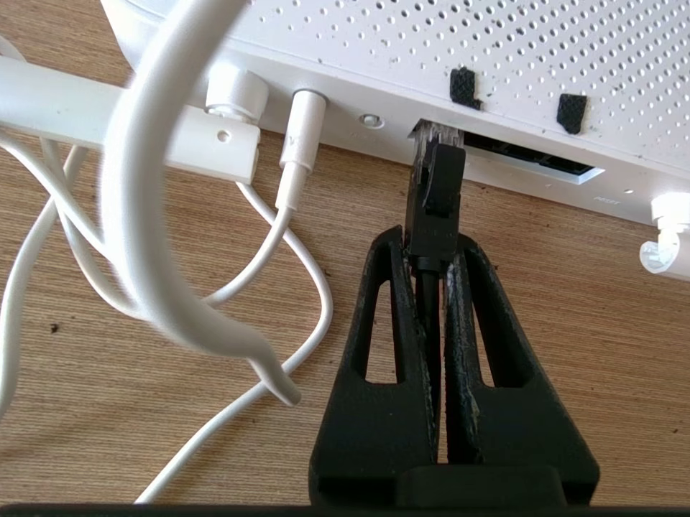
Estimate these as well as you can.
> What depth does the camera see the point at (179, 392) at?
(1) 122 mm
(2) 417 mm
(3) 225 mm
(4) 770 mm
(1)
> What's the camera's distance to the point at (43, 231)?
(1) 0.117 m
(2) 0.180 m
(1)
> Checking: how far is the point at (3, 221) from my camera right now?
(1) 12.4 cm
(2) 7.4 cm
(1)
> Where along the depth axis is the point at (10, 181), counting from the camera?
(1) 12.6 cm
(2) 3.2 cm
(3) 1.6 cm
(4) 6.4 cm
(1)
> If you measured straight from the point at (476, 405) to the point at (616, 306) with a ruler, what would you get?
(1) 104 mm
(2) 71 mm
(1)
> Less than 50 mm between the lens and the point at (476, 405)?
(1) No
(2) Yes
(1)
